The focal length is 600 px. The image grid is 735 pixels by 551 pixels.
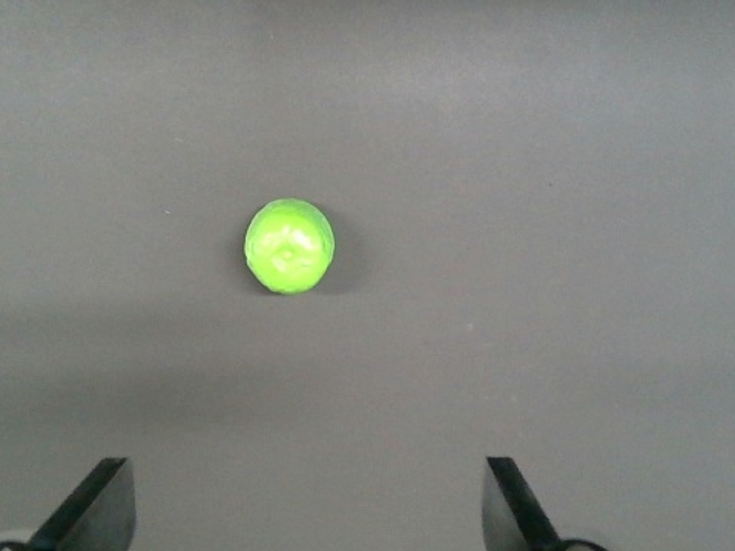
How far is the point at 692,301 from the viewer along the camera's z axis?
58.0cm

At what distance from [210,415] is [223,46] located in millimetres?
332

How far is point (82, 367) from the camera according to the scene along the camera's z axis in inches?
21.04

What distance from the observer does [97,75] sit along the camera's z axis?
19.15 inches

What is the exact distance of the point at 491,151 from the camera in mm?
532

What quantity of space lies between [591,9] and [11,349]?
598 mm

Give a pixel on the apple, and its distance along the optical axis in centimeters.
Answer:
(290, 247), 45.0 centimeters

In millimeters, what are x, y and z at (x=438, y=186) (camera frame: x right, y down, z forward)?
(62, -79, 534)

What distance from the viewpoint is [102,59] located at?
48.4 cm

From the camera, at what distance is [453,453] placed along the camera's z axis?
58.7cm

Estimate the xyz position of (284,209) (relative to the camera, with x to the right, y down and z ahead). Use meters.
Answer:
(-0.065, -0.051, 0.458)

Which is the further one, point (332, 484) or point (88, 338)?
point (332, 484)

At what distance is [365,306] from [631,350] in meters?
0.261

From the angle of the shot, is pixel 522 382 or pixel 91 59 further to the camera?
pixel 522 382

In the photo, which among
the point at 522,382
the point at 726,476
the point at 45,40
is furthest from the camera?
the point at 726,476

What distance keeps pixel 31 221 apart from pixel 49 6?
0.181 meters

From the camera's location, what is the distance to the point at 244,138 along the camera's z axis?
509 mm

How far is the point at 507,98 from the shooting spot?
1.720 feet
